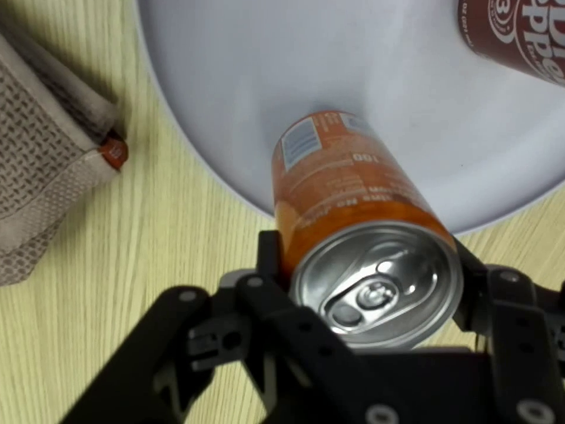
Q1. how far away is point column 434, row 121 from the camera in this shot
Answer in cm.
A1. The camera is 23.7 centimeters from point column 434, row 121.

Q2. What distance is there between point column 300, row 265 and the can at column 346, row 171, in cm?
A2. roughly 4.0 centimeters

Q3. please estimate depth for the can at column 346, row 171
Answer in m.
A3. Depth: 0.153 meters.

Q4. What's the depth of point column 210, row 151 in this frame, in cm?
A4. About 22.6 centimeters from the camera.

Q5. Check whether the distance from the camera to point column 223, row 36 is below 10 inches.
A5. yep

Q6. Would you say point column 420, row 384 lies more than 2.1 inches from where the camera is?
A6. yep

